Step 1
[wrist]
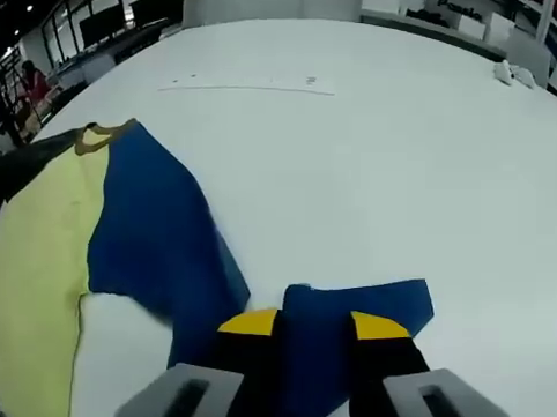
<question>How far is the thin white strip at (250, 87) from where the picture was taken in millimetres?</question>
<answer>about 295 millimetres</answer>
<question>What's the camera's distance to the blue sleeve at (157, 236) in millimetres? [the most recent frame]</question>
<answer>about 156 millimetres</answer>
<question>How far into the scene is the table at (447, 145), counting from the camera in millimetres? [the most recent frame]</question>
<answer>about 200 millimetres</answer>
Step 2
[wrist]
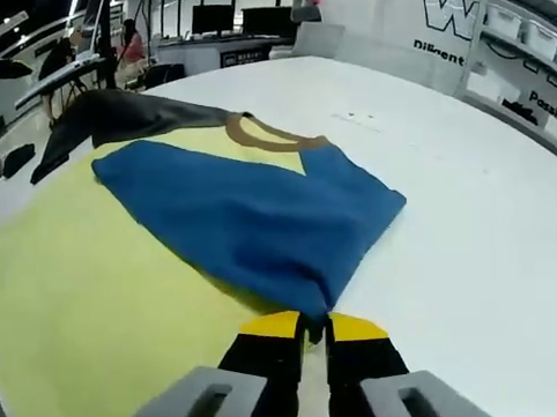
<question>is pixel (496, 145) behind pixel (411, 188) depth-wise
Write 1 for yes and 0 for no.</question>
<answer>1</answer>
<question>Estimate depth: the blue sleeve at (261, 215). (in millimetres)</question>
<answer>about 164 millimetres</answer>
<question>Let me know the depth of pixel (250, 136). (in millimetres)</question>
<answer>about 277 millimetres</answer>
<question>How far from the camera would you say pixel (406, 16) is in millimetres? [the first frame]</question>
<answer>about 1152 millimetres</answer>
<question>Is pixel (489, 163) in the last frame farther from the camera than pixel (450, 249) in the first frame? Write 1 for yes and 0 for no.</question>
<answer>1</answer>
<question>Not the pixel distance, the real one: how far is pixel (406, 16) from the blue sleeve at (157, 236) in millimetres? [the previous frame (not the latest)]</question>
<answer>about 1954 millimetres</answer>
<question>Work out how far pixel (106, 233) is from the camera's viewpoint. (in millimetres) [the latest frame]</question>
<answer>about 166 millimetres</answer>
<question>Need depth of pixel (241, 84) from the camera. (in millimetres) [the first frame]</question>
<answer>about 305 millimetres</answer>
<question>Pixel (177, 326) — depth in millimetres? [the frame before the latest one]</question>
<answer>about 116 millimetres</answer>
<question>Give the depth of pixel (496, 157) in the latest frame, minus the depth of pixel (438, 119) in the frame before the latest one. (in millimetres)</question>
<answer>74 millimetres</answer>
